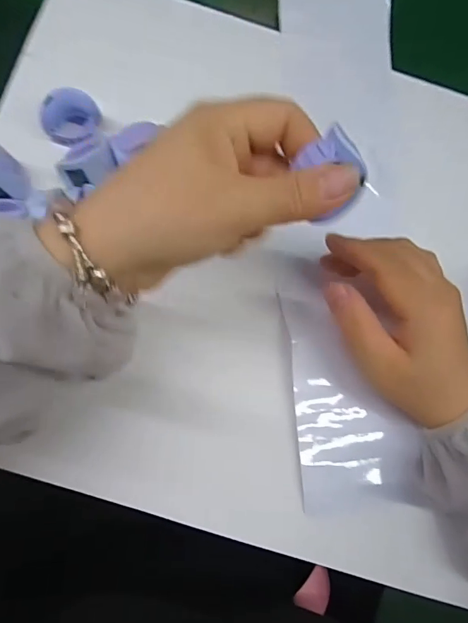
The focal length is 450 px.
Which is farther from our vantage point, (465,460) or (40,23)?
(40,23)

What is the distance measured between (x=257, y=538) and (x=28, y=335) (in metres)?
0.198

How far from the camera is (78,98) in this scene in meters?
0.326

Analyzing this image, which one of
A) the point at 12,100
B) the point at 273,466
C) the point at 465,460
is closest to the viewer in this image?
the point at 465,460

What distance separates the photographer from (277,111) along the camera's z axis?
21.3 centimetres

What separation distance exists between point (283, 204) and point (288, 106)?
0.153 ft

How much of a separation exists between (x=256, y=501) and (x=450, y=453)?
128 mm

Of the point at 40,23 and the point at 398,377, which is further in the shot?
the point at 40,23

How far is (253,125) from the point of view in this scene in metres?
0.212

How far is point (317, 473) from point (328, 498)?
1.8 centimetres

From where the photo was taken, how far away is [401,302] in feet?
0.829

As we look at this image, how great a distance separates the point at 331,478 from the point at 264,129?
0.217m

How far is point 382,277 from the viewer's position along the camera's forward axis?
259mm

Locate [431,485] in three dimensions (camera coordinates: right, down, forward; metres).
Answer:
(0.122, 0.108, 0.259)

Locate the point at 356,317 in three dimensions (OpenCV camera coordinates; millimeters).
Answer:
(71, 5, 258)

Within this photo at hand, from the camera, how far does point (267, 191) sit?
199mm

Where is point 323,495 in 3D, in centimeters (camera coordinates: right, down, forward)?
(6.1, 12.6, 28.9)

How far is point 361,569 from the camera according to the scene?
278 mm

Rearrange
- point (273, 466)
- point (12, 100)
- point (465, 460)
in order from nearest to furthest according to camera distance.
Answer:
point (465, 460) < point (273, 466) < point (12, 100)

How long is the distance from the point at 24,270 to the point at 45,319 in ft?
0.068

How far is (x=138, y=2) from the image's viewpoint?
15.81 inches

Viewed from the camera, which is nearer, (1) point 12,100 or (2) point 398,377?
(2) point 398,377

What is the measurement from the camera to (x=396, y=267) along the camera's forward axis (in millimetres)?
262
